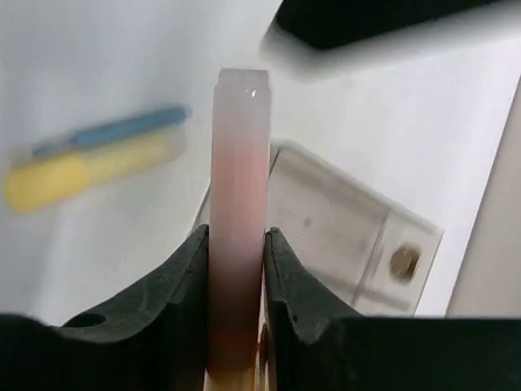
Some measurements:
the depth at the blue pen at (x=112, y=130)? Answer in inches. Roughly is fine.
11 in

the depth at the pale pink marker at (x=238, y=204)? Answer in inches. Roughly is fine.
4 in

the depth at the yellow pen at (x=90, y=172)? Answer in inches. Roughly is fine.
11 in

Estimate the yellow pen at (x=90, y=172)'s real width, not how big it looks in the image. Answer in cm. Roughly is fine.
2 cm

